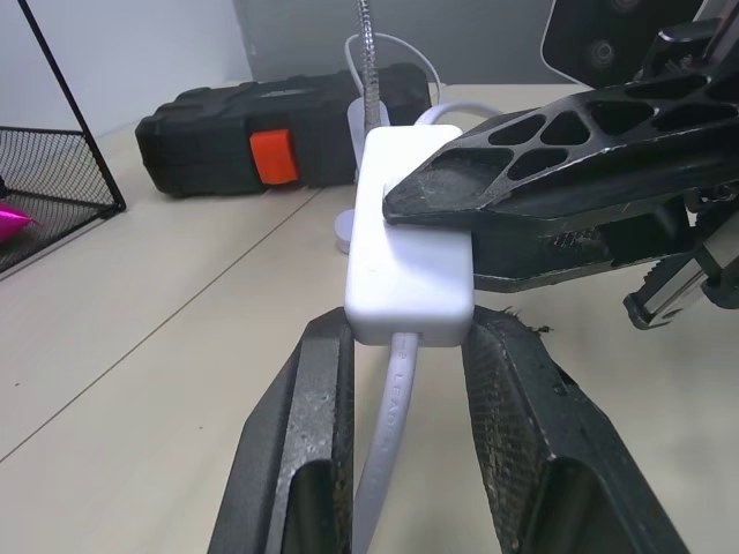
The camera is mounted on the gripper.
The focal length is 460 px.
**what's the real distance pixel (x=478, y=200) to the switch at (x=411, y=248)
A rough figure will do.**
16 mm.

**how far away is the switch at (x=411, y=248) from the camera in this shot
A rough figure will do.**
90 mm.

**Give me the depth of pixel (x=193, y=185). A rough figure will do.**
356 mm.

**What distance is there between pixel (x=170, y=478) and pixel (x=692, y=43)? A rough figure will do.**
215 mm.

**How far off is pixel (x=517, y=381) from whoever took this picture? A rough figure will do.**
67 mm.

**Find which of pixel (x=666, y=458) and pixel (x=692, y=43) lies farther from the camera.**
Pixel (x=666, y=458).

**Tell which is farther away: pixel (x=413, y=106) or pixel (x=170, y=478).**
Pixel (x=413, y=106).

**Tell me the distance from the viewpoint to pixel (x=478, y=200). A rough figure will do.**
87 mm.

